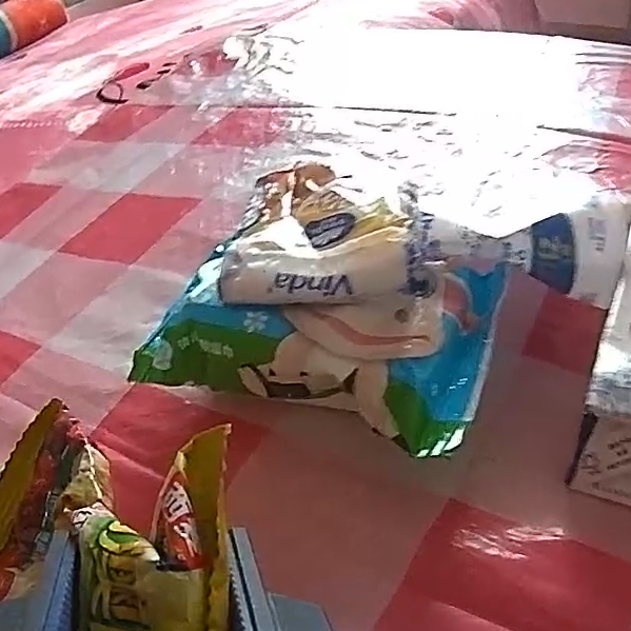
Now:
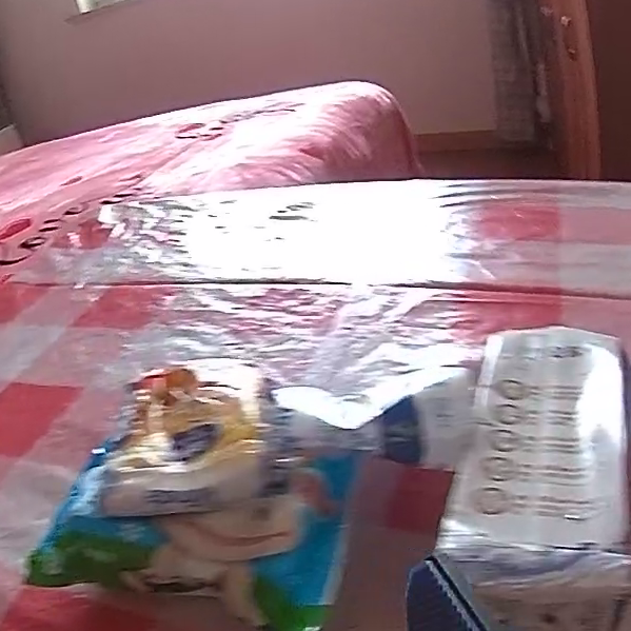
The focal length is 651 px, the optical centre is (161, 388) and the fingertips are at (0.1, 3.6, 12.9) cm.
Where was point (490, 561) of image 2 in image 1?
out of view
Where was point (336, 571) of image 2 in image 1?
[476, 388]
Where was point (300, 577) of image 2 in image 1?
[438, 388]
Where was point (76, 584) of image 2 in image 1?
[186, 384]
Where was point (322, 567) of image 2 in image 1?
[463, 380]
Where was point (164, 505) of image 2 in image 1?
[295, 291]
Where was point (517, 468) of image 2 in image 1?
out of view
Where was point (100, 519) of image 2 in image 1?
[220, 307]
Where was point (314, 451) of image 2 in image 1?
[457, 259]
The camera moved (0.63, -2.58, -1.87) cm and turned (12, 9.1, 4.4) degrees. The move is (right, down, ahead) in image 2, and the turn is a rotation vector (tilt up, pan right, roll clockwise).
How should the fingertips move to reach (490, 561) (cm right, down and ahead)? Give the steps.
Match in image 1: out of view, so can't triangulate
Estimated depth: about 14.8 cm
Right of the camera: about 8.5 cm
Down from the camera: about 4.5 cm
From the fingertips = (right, down, depth) - fingertips = (8.5, 4.5, 14.8) - (0.1, 3.6, 12.9) = (8.4, 0.9, 1.9) cm
Between the fingers? no
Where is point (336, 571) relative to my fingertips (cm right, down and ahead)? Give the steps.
Match in image 1: (476, 388)
Lens distortion: too large to triangulate
Estimated depth: about 17.9 cm
Right of the camera: about 5.1 cm
Down from the camera: about 5.3 cm
From the fingertips = (right, down, depth) - fingertips = (5.1, 5.3, 17.9) - (0.1, 3.6, 12.9) = (5.0, 1.7, 5.0) cm
Between the fingers? no
